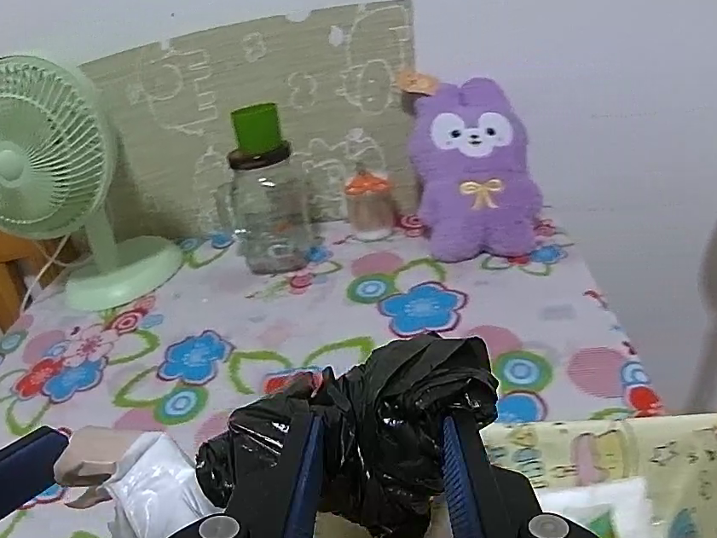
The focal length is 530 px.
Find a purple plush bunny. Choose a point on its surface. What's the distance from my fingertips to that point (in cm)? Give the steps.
Where the fingertips would meet: pixel (385, 441), depth: about 12.9 cm
Purple plush bunny: pixel (468, 144), depth: about 55.2 cm
Ahead = object depth - fingertip depth = 55.2 - 12.9 = 42.3 cm
Right of the fingertips: about 9.4 cm
Down from the fingertips: about -20.2 cm
Distance = sqrt(ahead^2 + right^2 + down^2) = sqrt(42.3^2 + 9.4^2 + (-20.2)^2) = 47.8 cm
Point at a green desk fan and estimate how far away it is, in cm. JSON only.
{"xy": [32, 141], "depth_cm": 42.4}
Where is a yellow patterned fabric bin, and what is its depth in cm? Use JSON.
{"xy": [690, 459], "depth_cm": 21.7}
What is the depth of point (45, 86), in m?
0.407
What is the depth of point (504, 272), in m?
0.537
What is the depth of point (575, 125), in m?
0.632
